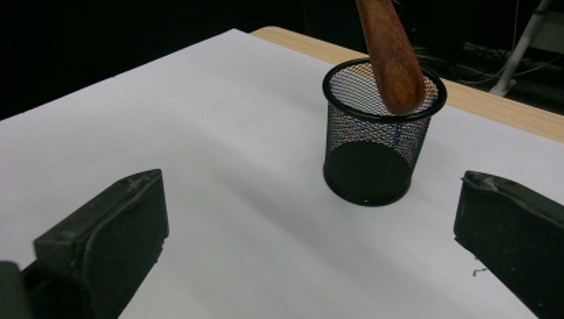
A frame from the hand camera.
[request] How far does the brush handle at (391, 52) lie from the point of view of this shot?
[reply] about 16.4 cm
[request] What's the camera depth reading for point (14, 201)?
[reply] about 29.2 cm
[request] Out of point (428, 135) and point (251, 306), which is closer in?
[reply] point (251, 306)
